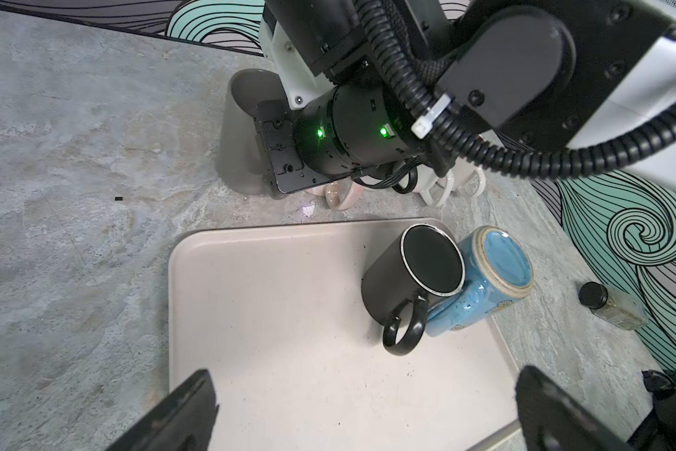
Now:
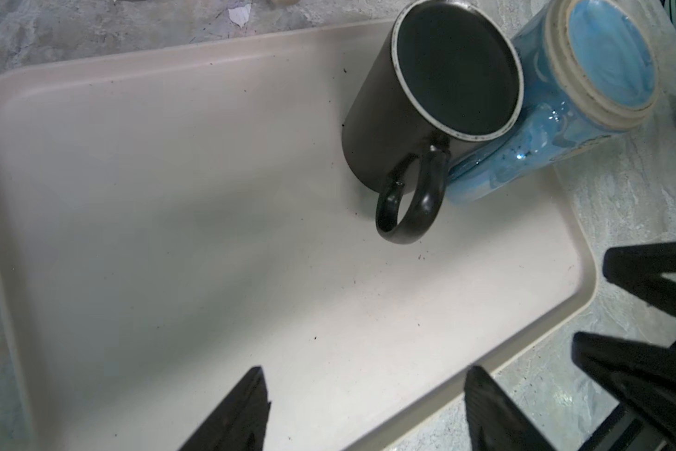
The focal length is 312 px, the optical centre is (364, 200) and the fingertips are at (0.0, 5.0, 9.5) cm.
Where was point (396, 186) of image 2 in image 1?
[395, 320]
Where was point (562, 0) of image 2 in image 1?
[480, 231]
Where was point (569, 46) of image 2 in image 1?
[484, 253]
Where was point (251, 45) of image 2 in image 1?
[315, 228]
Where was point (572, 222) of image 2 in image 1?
[510, 362]
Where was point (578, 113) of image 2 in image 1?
[492, 287]
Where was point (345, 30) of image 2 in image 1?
[366, 224]
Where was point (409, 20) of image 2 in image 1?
[409, 233]
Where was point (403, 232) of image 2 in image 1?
[403, 345]
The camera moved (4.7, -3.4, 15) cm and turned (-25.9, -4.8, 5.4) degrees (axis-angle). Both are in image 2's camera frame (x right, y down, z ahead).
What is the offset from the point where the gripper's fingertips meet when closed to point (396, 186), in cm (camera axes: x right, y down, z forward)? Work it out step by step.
Same point in image 1: (395, 320)
Lens distortion: small
Corrected for the turn = (395, 320) rotated by (25.9, 4.8, -5.4) degrees = (423, 170)
Parallax in x = 423 − 396 = 27 px
Pixels from centre = 423 − 364 = 59 px
Depth = (focal length × move right − pixels from centre × move ahead) / parallax = (312 × 4.7 − 59 × 15) / 27 = (1466.4 − 885) / 27 = 581.4 / 27 = 21.5 cm
Right of the camera = (x − centre x) × depth / focal length = (396 − 364) × 21.5 / 312 = 2.2 cm
Down from the camera = (y − centre y) × depth / focal length = (186 − 200) × 21.5 / 312 = -1.0 cm
Offset = (right, down, depth) − fingertips = (2.2, -1.0, 21.5) − (0.0, 5.0, 9.5) = (2.2, -6.0, 12.0) cm
Would the fingertips close on that exact spot? no
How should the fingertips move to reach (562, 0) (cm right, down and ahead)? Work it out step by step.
Same point in image 1: (480, 231)
Lens distortion: small, but non-square pixels can throw off triangulation
Estimated depth ≈ 17.7 cm
Right of the camera ≈ 11.3 cm
Down from the camera ≈ -10.6 cm
Offset = (right, down, depth) − fingertips = (11.3, -10.6, 17.7) − (0.0, 5.0, 9.5) = (11.3, -15.6, 8.2) cm
Would the fingertips close on that exact spot? no
